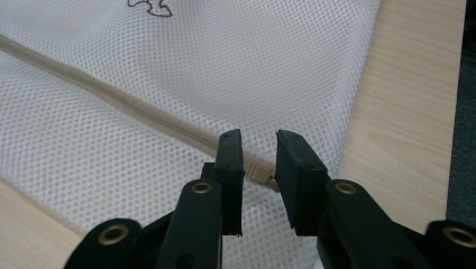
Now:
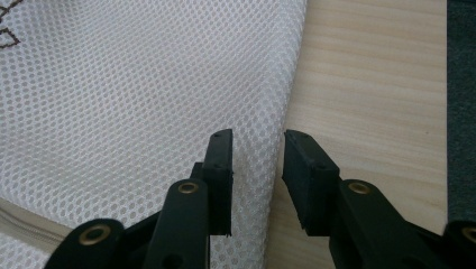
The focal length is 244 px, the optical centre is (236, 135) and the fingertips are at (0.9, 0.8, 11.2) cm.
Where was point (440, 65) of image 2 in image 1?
[454, 85]
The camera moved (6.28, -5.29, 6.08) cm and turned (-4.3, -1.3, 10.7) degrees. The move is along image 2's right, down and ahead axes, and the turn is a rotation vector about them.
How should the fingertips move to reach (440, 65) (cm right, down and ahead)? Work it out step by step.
Same point in image 1: (454, 85)
Lens distortion: small
Corrected for the turn = (454, 85) rotated by (4.3, 1.3, -10.7) degrees = (454, 22)
Disparity in y = 22 − 65 = -43 px
Pixels from centre = 22 − 135 = -113 px
Depth = (focal length × move down − pixels from centre × move ahead) ÷ disparity = (244 × (-5.29) − (-113) × 6.08) ÷ (-43) = (-1290.76 − (-687.04)) ÷ (-43) = -603.72 ÷ (-43) = 14.0 cm
Right of the camera = (x − centre x) × depth ÷ focal length = (440 − 236) × 14.0 ÷ 244 = 11.7 cm
Down from the camera = (y − centre y) × depth ÷ focal length = (65 − 135) × 14.0 ÷ 244 = -4.0 cm
From the fingertips = (right, down, depth) − fingertips = (11.7, -4.0, 14.0) − (0.9, 0.8, 11.2) = (10.8, -4.8, 2.8) cm
Would closing now pinch that exact spot? no
